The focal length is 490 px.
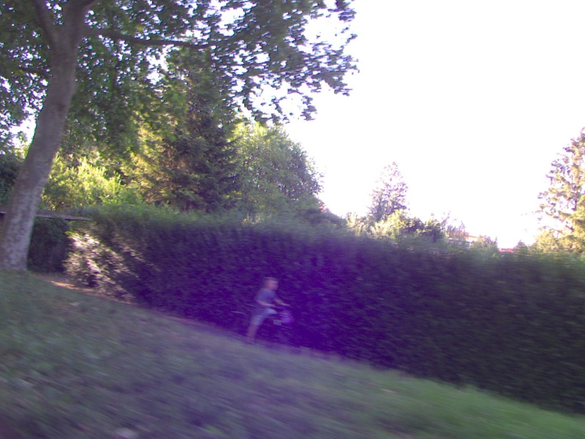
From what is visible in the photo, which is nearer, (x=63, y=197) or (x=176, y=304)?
(x=176, y=304)

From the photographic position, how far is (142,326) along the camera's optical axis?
318 inches

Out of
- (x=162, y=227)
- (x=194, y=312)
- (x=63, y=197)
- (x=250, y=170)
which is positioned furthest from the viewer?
(x=250, y=170)

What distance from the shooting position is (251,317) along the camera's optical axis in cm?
1016

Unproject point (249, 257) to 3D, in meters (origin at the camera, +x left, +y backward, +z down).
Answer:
(1.09, -12.75, 0.94)

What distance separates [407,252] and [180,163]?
1238 inches

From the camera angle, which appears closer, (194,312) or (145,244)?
(194,312)

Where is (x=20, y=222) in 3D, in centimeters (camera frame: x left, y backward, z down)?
(594, -1133, 8)

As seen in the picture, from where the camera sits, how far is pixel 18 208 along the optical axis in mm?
11326

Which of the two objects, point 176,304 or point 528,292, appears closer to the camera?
point 528,292

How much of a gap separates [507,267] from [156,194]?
103ft

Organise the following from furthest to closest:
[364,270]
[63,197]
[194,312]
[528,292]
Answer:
[63,197] → [194,312] → [364,270] → [528,292]

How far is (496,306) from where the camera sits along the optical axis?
9226 millimetres

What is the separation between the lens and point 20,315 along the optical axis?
6907mm

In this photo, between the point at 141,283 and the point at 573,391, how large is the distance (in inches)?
456

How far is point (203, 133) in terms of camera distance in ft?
131

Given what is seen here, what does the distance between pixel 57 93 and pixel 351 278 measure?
782 centimetres

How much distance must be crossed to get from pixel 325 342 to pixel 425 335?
246 centimetres

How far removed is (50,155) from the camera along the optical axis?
38.5 ft

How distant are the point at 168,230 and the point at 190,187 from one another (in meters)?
23.9

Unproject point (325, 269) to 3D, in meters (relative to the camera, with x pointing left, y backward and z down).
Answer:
(-0.77, -11.46, 1.13)

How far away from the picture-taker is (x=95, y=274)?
16285 mm

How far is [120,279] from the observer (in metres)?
15.0
